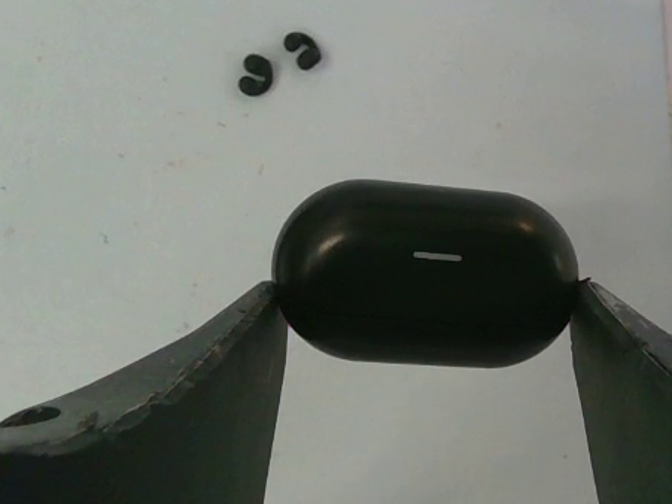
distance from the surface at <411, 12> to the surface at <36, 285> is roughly 0.314 metres
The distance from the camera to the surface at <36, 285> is 0.373 metres.
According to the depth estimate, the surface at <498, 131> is 0.522 metres from the camera.
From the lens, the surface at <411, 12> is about 0.479 metres away.
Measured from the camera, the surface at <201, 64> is 0.409 metres away.
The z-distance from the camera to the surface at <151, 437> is 0.078 metres.
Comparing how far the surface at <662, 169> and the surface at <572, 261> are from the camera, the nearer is the surface at <572, 261>.
